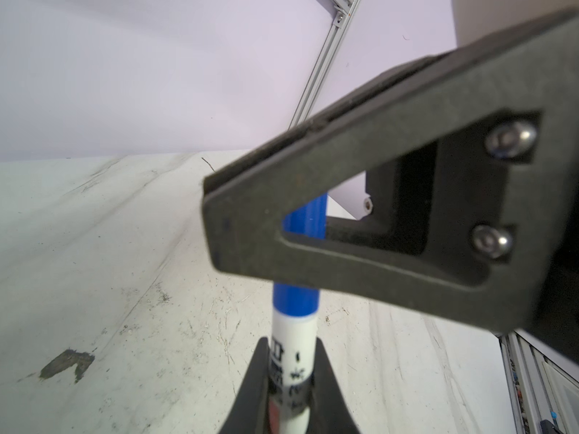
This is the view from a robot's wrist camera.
Along the viewing direction, how far away is the cap at x=297, y=304? Answer: Approximately 67 millimetres.
Tell me how far into the scene the white pen at x=293, y=350 sits, measured from the camera. Answer: Approximately 70 millimetres.
What distance is the surface at x=113, y=341 from the camera at? Answer: Approximately 227 millimetres.
Do you think the surface at x=336, y=70 or the surface at x=117, y=202 is closer to the camera? Answer: The surface at x=117, y=202.
Find out if the surface at x=98, y=302 is farther than 400 millimetres from the camera
Write 1 for yes and 0 for no. Answer: 0
Tell me how far into the scene the surface at x=43, y=314 sits, measured from the camera. Answer: Approximately 219 millimetres.
Depth of the surface at x=4, y=336 from the viewer? Answer: Approximately 198 millimetres.
